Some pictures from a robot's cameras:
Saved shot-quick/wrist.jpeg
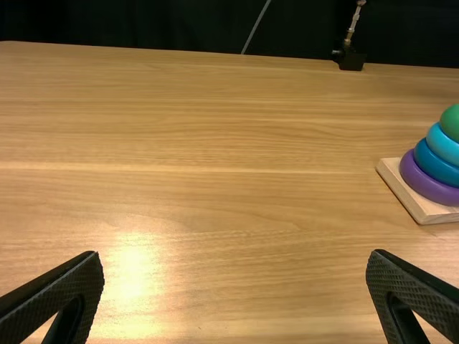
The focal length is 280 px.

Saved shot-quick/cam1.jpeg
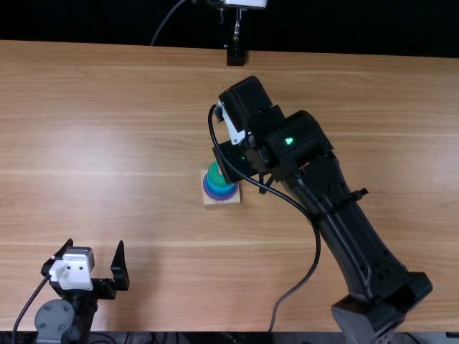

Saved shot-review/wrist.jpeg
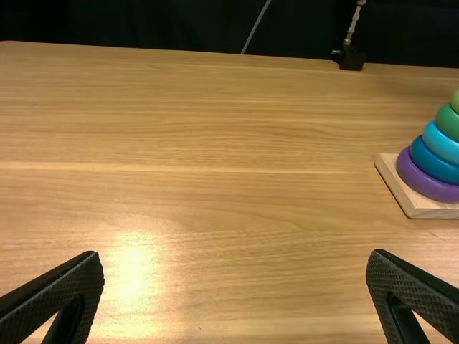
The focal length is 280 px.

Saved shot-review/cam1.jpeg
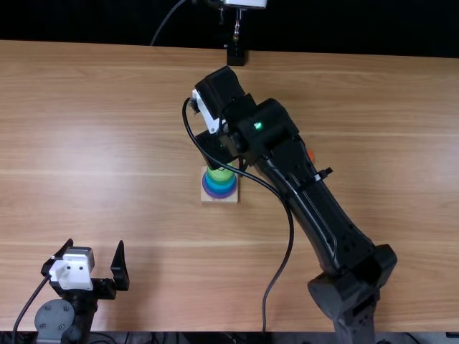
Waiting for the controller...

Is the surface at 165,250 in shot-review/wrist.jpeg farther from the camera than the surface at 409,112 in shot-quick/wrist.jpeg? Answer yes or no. No.
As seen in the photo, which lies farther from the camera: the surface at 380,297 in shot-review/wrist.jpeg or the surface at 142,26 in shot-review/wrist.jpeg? The surface at 142,26 in shot-review/wrist.jpeg.
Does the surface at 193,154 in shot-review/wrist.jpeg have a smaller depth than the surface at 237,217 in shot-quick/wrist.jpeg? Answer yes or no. No.
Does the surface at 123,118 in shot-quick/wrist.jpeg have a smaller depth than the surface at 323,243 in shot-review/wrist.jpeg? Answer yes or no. No.
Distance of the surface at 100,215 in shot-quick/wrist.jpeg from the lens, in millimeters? 256 mm.
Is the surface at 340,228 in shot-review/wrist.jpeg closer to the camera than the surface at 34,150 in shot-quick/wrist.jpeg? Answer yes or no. Yes.
